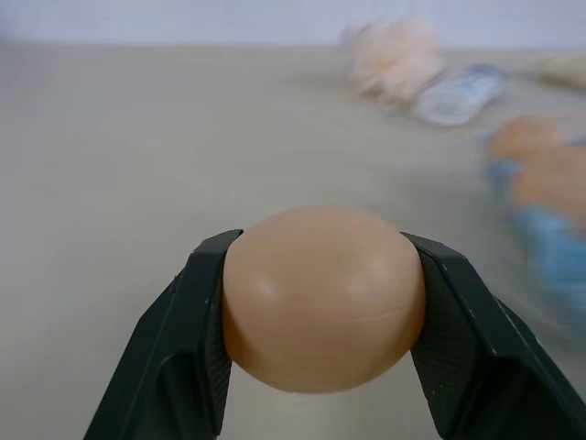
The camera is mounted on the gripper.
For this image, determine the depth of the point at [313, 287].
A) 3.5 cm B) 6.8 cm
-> B
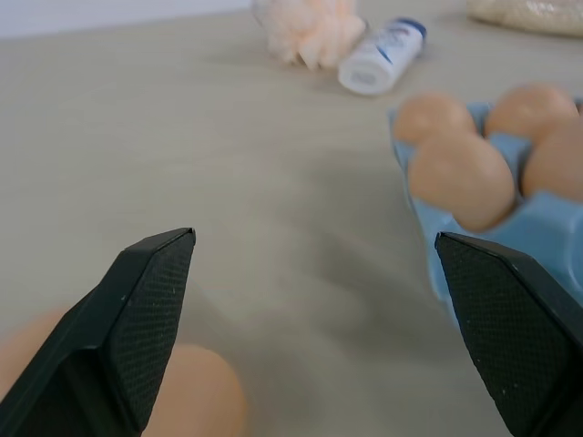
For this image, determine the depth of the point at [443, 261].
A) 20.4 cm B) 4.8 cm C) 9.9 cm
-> C
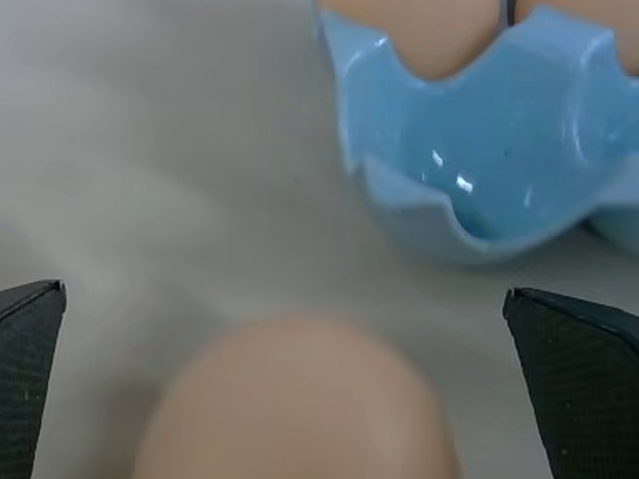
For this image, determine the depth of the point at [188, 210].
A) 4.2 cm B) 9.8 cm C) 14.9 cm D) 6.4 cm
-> C
